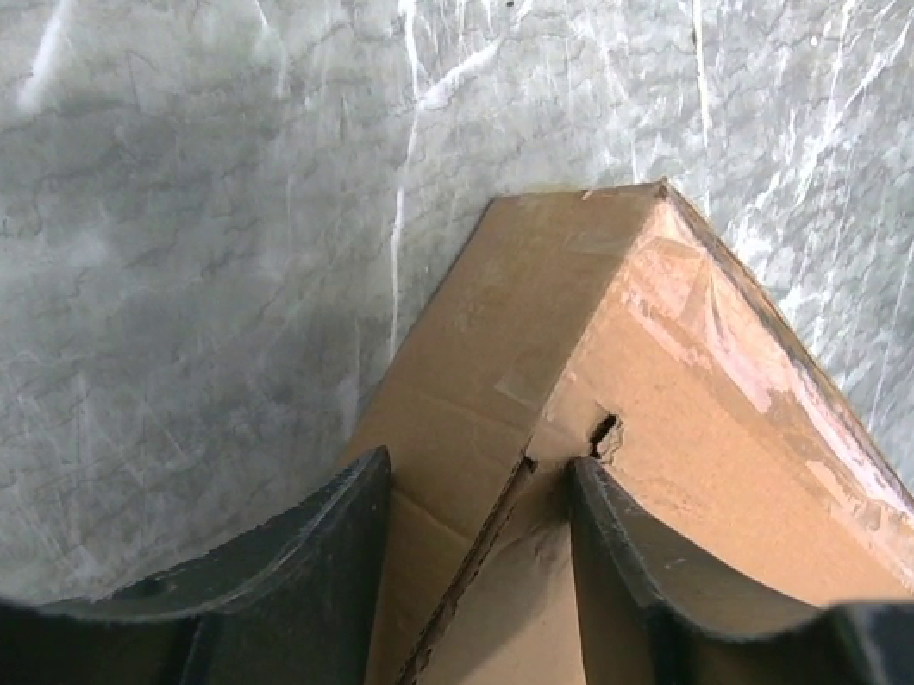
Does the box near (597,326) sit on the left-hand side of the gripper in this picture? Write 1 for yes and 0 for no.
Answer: 0
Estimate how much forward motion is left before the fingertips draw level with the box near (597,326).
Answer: 0.012 meters.
